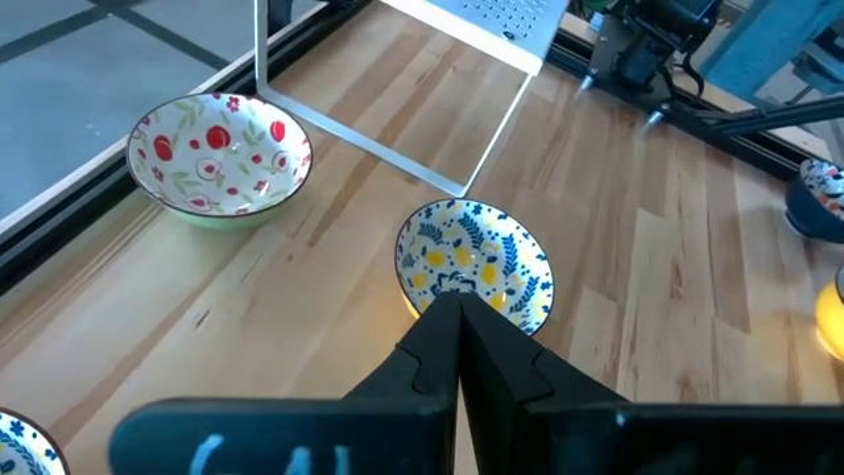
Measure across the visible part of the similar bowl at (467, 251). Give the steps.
True span ≈ 11.7 cm
Edge pixels: (396, 250), (551, 276)
Apparent span = √((551 - 396)² + (276 - 250)²) = 157 px
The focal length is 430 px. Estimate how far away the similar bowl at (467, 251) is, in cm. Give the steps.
Distance = focal length · true span / apparent span = 430 · 11.7 / 157 = 32.0 cm
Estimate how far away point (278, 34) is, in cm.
45.2
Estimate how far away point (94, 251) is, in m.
0.290
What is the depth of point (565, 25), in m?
0.655
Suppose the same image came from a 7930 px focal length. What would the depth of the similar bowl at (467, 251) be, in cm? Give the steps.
Distance = focal length · true span / apparent span = 7930 · 11.7 / 157 = 591.0 cm
